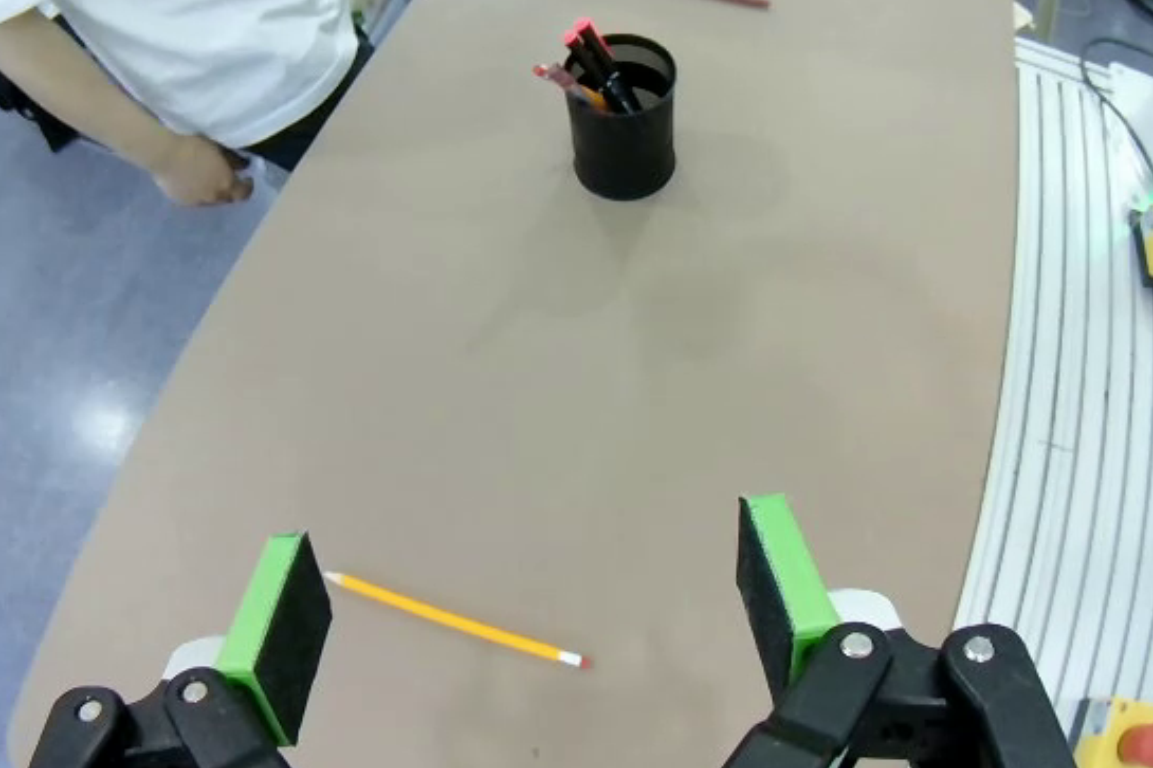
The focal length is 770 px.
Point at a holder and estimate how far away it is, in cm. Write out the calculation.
Location: (625, 123)
Endpoints: (570, 117), (671, 117)
Size in pixels = 671 - 570 = 101 px
Physical size ≈ 7.3 cm
Distance = focal length · physical size / size in pixels = 770 · 7.3 / 101 = 55.7 cm
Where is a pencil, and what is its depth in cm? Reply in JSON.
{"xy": [453, 620], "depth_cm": 46.0}
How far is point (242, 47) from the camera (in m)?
0.706
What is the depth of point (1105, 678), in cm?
46.4
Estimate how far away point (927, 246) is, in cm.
53.3
